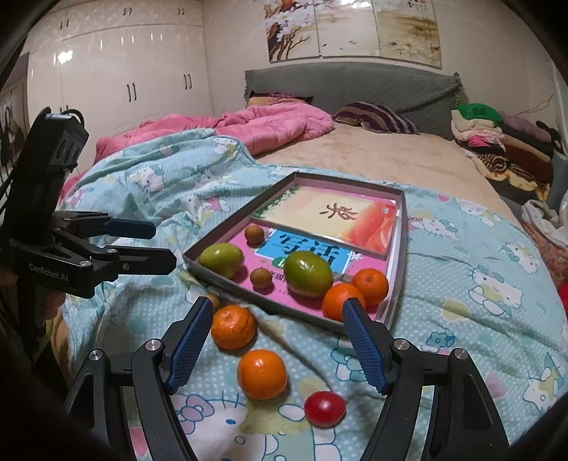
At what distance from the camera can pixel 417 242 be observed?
27.2 centimetres

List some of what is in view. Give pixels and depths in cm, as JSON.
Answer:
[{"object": "tangerine", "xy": [233, 327], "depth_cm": 17.1}, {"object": "small red fruit", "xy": [324, 408], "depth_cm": 11.8}]

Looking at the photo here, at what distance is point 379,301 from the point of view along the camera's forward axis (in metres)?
0.185

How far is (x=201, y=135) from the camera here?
584 millimetres

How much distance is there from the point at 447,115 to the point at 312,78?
128.8cm

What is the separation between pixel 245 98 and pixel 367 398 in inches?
112.96

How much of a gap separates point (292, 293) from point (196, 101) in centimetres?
302.5

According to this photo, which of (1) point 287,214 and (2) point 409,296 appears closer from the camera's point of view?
(2) point 409,296

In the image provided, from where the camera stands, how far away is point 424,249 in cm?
25.6

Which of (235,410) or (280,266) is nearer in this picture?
(235,410)

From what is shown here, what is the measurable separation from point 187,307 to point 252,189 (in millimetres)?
264

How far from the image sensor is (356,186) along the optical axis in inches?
15.51

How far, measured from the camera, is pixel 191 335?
0.276 ft

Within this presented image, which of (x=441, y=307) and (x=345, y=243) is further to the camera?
(x=345, y=243)

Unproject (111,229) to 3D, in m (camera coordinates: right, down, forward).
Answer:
(-0.171, -0.014, 0.173)

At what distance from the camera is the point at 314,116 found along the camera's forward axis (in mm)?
1180

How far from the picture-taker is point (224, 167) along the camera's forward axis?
0.545m

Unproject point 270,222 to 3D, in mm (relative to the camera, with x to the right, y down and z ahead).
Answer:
(-14, -31, 323)
